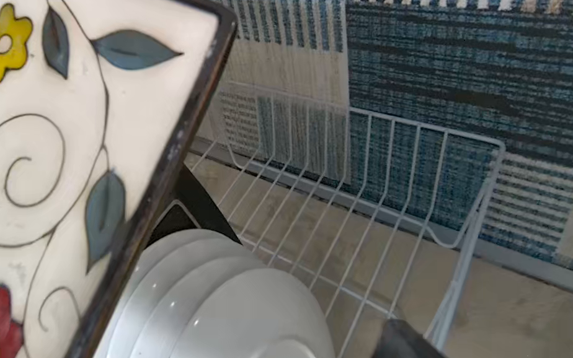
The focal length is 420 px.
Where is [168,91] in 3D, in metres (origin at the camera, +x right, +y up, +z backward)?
(-0.039, 0.027, -0.132)

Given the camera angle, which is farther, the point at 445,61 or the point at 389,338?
the point at 445,61

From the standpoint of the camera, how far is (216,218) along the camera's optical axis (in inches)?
16.20

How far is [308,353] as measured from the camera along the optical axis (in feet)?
1.16

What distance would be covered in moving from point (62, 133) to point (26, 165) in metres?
0.02

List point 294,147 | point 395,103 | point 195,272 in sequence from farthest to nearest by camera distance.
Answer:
1. point 294,147
2. point 395,103
3. point 195,272

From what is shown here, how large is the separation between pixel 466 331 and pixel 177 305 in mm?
299

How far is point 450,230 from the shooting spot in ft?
1.85

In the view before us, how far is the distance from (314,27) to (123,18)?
36.0cm

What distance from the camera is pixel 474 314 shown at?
19.50 inches

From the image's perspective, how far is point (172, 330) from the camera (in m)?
0.30

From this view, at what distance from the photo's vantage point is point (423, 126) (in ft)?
1.64

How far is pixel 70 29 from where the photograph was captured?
142 millimetres

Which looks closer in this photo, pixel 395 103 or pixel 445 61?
pixel 445 61

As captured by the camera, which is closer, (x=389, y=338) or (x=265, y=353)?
(x=389, y=338)

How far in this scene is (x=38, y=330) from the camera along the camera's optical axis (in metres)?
0.12

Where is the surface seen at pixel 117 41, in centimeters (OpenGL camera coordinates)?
(-6.1, 4.6, -13.9)

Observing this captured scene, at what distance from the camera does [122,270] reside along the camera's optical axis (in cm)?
12.1

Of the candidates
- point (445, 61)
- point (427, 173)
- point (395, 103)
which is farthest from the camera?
point (427, 173)

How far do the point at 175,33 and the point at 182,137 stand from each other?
0.04 metres

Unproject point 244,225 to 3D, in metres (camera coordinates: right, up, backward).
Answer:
(-0.062, -0.056, -0.581)

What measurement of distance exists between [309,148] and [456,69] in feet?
0.70

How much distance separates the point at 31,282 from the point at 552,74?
0.42 meters
